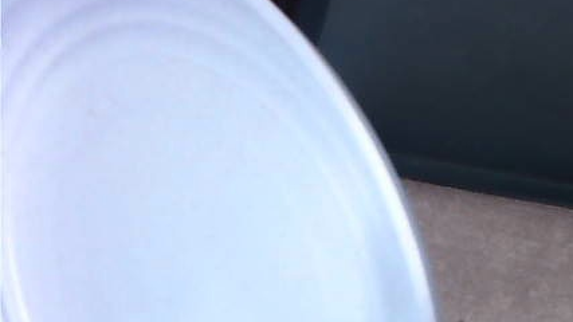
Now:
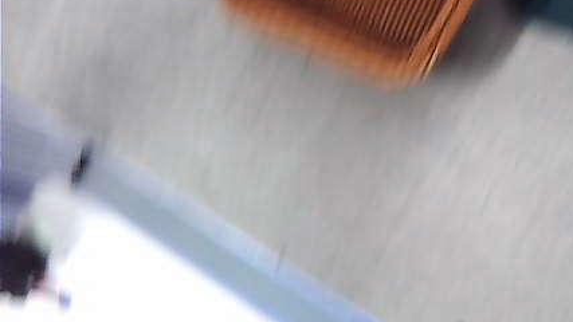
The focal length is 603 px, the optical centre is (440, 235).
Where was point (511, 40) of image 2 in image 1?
hidden
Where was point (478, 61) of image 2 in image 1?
hidden
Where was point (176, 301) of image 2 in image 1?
out of view
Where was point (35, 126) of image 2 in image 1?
out of view
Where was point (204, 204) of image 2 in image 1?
out of view
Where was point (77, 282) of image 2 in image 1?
out of view
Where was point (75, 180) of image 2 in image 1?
out of view
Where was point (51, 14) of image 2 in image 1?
out of view
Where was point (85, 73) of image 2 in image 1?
out of view
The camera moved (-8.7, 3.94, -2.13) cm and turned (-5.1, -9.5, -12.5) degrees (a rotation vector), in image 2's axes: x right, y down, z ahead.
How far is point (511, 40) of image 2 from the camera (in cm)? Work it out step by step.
In image 1: hidden, so can't triangulate
Depth ≈ 41.1 cm
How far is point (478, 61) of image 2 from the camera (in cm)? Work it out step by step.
In image 1: hidden, so can't triangulate
Depth ≈ 41.7 cm
